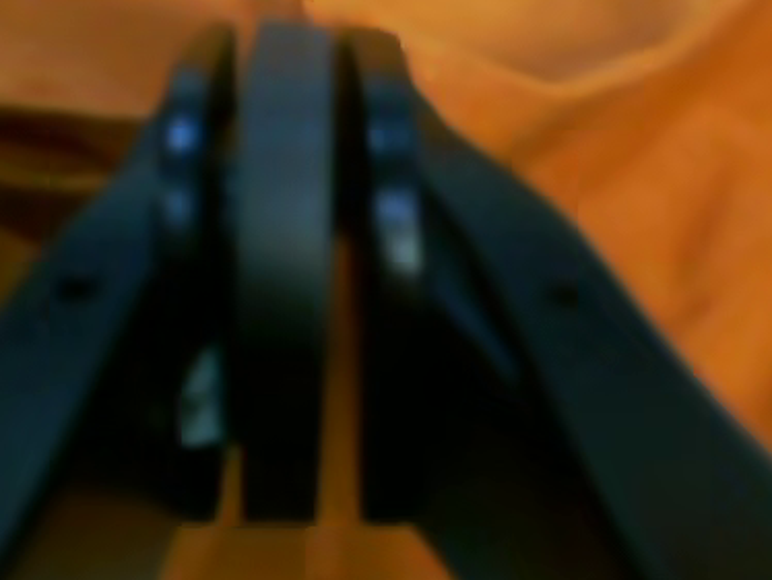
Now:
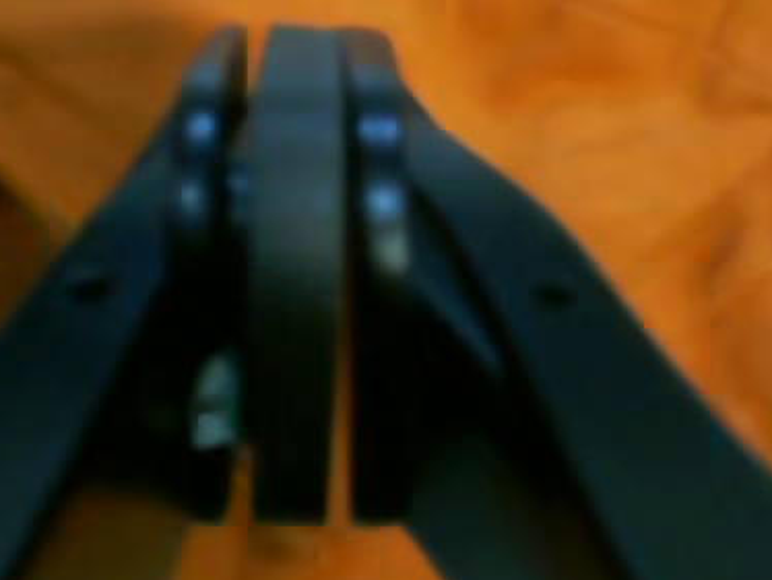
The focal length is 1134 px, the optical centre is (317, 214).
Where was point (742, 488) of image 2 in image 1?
on the gripper
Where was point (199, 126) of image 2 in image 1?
on the gripper
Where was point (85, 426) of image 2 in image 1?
on the gripper
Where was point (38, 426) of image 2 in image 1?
on the gripper
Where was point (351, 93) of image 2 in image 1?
on the gripper
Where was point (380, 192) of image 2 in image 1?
on the gripper
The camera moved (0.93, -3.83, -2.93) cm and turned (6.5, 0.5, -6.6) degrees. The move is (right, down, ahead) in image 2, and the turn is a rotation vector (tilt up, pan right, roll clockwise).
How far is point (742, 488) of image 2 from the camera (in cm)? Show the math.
Same point in image 1: it moves with the camera, so can't triangulate
Depth: about 6.7 cm
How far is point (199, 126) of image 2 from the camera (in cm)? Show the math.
Same point in image 1: it moves with the camera, so can't triangulate
Depth: about 10.1 cm
